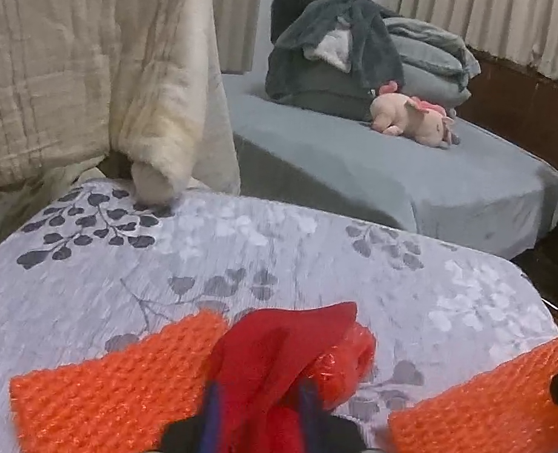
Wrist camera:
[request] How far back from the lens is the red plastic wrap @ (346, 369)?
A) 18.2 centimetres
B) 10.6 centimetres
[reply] A
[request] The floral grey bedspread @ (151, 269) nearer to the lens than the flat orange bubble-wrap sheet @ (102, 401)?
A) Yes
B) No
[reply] B
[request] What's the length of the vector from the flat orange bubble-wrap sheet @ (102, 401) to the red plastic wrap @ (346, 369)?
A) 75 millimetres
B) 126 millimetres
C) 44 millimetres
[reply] B
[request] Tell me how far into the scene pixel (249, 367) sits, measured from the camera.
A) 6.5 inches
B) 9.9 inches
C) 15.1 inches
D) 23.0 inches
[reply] A
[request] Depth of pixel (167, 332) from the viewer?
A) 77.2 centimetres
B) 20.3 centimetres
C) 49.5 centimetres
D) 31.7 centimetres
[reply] B
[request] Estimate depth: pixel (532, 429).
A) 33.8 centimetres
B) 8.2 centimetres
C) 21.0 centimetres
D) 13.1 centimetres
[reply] D
